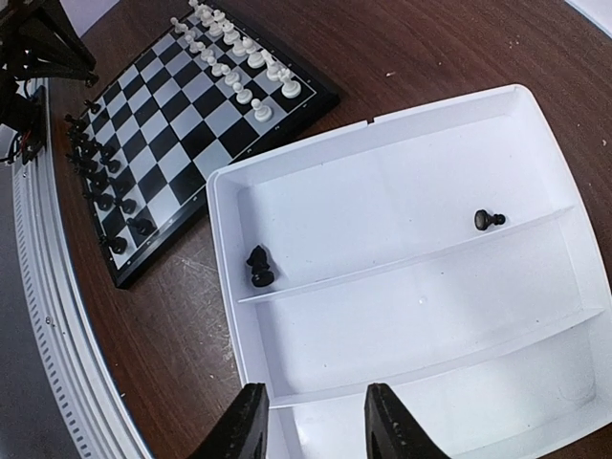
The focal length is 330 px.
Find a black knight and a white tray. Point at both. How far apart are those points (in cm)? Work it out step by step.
Black knight: at (260, 268), depth ≈ 25.0 cm
White tray: at (402, 316), depth ≈ 22.6 cm
Offset across the image ≈ 11.1 cm
Depth offset = 25.0 − 22.6 = 2.4 cm
Straight-line distance = √(offset across the image² + depth offset²) = √(11.1² + 2.4²) = 11.4 cm
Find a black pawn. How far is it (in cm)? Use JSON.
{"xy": [488, 220], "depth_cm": 21.7}
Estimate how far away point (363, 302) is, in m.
0.23
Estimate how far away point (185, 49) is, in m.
0.34
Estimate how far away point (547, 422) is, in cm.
17.2
